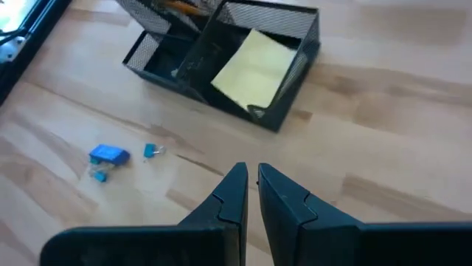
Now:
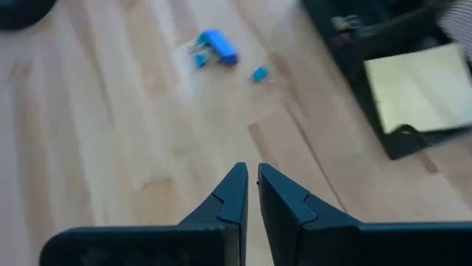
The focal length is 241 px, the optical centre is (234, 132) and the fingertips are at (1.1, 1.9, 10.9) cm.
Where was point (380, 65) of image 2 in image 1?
[221, 76]
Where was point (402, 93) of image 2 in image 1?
[245, 82]
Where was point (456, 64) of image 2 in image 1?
[263, 39]
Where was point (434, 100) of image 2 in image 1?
[268, 70]
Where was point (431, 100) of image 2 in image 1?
[266, 72]
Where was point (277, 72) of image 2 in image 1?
[161, 138]
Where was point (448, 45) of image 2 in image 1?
[250, 32]
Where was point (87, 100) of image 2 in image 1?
out of view
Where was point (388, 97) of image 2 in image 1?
[240, 92]
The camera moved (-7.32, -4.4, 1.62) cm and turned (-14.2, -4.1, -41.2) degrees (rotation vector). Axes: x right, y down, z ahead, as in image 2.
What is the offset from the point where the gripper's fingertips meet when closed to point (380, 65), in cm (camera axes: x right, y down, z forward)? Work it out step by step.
Match in image 1: (221, 76)
Lens distortion: small
With the camera's turn undone = (221, 76) rotated by (14.2, 4.1, 41.2) degrees = (302, 25)
Shift in x = 302 - 380 = -78 px
Pixels from centre = 302 - 234 = 68 px
Depth = (focal length * move right - pixels from centre * move ahead) / shift = (241 * (-7.32) - 68 * 1.62) / (-78) = (-1764.12 - 110.16) / (-78) = -1874.28 / (-78) = 24.0 cm
Right of the camera ~ 14.7 cm
Down from the camera ~ -6.7 cm
From the fingertips = (right, down, depth) - fingertips = (14.7, -6.7, 24.0) - (1.1, 1.9, 10.9) = (13.6, -8.6, 13.1) cm
Would closing now pinch that exact spot? no
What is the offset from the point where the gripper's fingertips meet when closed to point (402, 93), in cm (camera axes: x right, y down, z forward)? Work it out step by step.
Match in image 1: (245, 82)
Lens distortion: small
With the camera's turn undone = (245, 82) rotated by (14.2, 4.1, 41.2) degrees = (317, 48)
Shift in x = 317 - 402 = -85 px
Pixels from centre = 317 - 234 = 83 px
Depth = (focal length * move right - pixels from centre * move ahead) / shift = (241 * (-7.32) - 83 * 1.62) / (-85) = (-1764.12 - 134.46) / (-85) = -1898.58 / (-85) = 22.3 cm
Right of the camera = (x - centre x) * depth / focal length = (402 - 234) * 22.3 / 241 = 15.5 cm
Down from the camera = (y - centre y) * depth / focal length = (93 - 132) * 22.3 / 241 = -3.6 cm
From the fingertips = (right, down, depth) - fingertips = (15.5, -3.6, 22.3) - (1.1, 1.9, 10.9) = (14.4, -5.5, 11.4) cm
Would closing now pinch that exact spot? no
